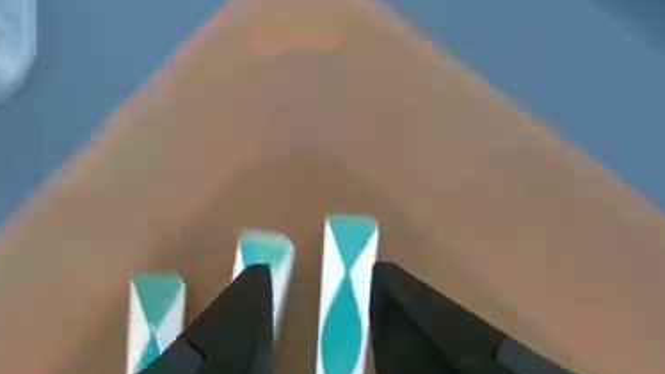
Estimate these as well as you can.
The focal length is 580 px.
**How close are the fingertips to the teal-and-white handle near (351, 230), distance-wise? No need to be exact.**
Approx. 5 cm.

